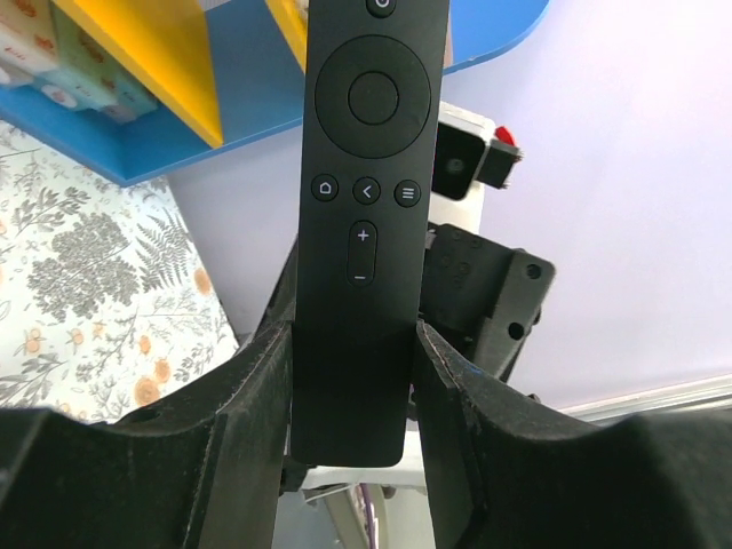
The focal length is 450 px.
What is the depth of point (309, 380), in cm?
13.9
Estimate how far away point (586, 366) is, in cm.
76.2
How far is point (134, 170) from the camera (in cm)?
52.7
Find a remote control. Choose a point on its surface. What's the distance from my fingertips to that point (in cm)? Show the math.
Where the fingertips would meet: pixel (352, 333), depth ≈ 14.9 cm
Remote control: pixel (364, 229), depth ≈ 12.9 cm
Forward = object depth - fingertip depth = 12.9 - 14.9 = -2.0 cm
Right of the fingertips ≈ 0.3 cm
Down from the fingertips ≈ -3.2 cm
Total distance = sqrt(forward^2 + right^2 + down^2) = sqrt((-2.0)^2 + 0.3^2 + (-3.2)^2) = 3.8 cm
